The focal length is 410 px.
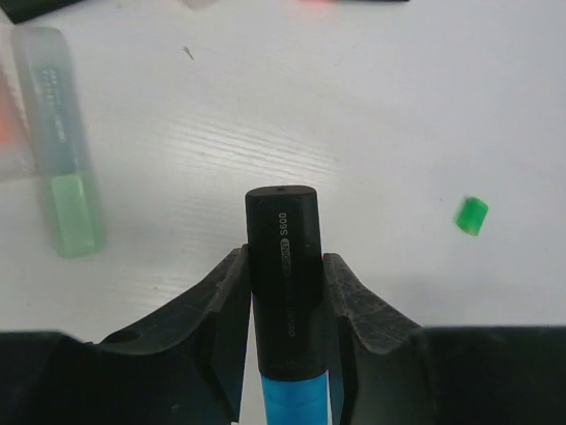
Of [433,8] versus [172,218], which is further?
[433,8]

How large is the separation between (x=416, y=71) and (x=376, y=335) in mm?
317

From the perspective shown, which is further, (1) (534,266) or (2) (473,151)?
(1) (534,266)

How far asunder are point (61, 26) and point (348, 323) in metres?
0.222

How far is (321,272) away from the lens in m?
0.145

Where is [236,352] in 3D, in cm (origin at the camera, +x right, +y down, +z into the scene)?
(-1.2, 3.7, 10.8)

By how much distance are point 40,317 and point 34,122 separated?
105mm

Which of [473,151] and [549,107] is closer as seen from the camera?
[473,151]

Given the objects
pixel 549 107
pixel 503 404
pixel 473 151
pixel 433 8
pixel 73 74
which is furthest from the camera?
pixel 549 107

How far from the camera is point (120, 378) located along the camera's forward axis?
1.87 inches

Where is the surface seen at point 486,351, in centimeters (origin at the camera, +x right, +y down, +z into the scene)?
(1.7, 1.2, 3.2)

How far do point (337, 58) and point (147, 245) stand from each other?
0.619ft

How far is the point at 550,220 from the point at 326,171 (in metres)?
0.340

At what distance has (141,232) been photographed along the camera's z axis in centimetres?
24.8

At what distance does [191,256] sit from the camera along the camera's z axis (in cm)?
26.4

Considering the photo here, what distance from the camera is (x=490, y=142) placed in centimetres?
40.0

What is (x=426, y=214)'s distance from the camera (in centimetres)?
36.6

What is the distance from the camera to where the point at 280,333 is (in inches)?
5.73

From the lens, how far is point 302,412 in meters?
0.152

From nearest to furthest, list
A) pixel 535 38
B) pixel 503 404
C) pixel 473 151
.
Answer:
pixel 503 404
pixel 473 151
pixel 535 38

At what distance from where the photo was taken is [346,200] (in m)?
0.320

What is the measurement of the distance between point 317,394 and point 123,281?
0.479 feet

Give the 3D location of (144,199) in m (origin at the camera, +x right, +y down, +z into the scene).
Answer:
(-0.082, -0.008, 0.246)
